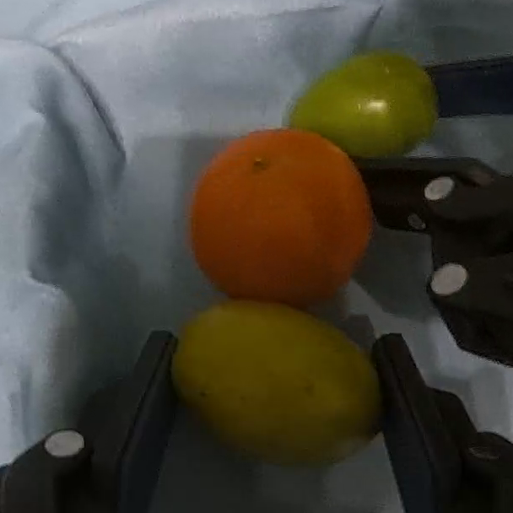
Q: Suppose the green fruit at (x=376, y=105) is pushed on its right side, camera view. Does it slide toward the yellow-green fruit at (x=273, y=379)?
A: yes
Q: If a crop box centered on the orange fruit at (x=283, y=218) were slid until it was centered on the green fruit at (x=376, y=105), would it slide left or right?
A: right
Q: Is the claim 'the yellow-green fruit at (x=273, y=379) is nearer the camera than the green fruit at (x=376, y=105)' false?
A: no
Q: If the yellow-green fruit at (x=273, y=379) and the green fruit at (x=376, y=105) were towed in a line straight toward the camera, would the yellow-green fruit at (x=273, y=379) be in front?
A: yes
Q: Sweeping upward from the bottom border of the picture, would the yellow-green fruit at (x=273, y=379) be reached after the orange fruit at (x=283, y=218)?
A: no
